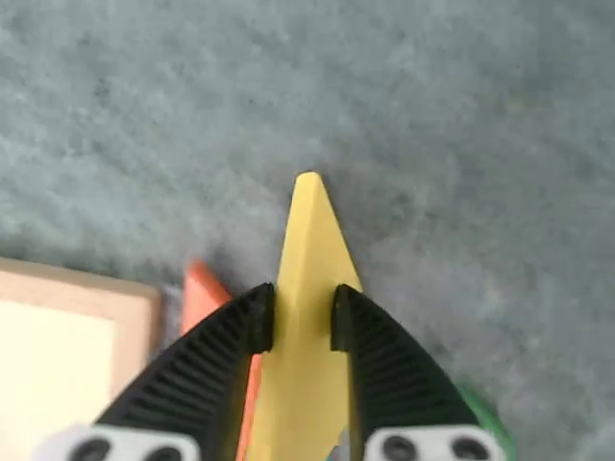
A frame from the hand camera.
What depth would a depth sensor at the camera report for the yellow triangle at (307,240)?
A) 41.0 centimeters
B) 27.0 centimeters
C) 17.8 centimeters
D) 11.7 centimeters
D
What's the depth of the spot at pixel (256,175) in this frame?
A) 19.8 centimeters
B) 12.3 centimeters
B
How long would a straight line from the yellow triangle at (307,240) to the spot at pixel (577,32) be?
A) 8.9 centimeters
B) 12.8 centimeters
A
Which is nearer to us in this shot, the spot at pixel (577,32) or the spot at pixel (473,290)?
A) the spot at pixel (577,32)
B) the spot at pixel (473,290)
A
